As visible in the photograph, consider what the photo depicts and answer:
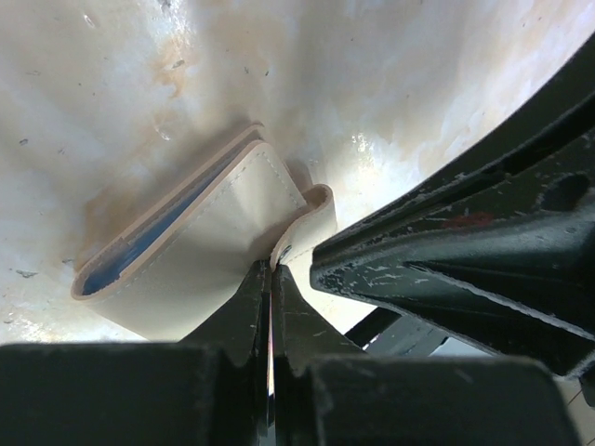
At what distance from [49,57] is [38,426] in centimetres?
8.6

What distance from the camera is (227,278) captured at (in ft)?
0.455

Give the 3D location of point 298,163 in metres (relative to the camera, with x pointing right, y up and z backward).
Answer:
(0.000, 0.023, -0.155)

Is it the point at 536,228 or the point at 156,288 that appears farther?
the point at 156,288

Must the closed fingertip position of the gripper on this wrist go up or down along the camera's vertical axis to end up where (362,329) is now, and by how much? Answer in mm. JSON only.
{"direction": "down", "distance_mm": 56}

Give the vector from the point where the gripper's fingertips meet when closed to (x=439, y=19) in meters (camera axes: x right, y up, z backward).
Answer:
(0.065, 0.098, -0.010)

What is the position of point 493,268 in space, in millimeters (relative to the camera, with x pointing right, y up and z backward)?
(53, -12, -113)

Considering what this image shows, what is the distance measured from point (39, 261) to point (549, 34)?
0.257 metres

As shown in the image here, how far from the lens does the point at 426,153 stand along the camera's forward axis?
0.207m

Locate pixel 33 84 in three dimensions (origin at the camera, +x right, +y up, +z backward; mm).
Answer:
(-60, 32, -87)

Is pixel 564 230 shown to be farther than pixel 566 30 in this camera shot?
No

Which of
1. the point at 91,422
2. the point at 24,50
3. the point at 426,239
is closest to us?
the point at 91,422

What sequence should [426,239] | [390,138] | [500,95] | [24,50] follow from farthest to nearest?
[500,95] → [390,138] → [426,239] → [24,50]

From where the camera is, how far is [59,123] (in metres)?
0.095

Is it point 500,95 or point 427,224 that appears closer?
point 427,224

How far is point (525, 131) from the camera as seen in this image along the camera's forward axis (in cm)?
10.1

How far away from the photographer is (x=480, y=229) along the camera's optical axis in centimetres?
9.7

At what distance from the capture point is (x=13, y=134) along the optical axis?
0.293ft

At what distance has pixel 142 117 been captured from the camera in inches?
4.21

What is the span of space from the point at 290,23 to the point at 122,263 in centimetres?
8.8

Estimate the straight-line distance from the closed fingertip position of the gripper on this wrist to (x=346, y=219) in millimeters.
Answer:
61

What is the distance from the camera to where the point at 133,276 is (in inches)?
4.36

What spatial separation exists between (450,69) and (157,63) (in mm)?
132

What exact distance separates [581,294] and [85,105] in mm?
136

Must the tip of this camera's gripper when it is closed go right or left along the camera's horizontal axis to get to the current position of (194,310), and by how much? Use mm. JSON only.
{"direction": "left", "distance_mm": 25}

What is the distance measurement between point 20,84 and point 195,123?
45 mm

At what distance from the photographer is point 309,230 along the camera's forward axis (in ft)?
0.490
